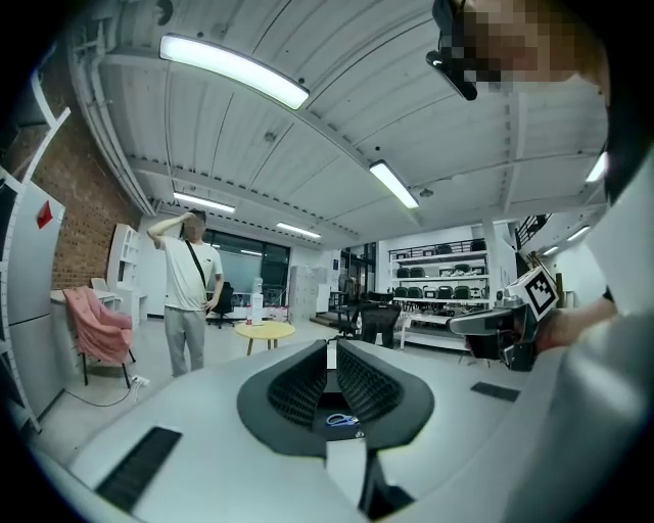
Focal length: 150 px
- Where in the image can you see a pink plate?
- no pink plate in this image
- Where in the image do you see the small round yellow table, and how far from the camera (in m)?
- <264, 330>, 1.39 m
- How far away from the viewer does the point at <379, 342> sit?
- about 1.84 m
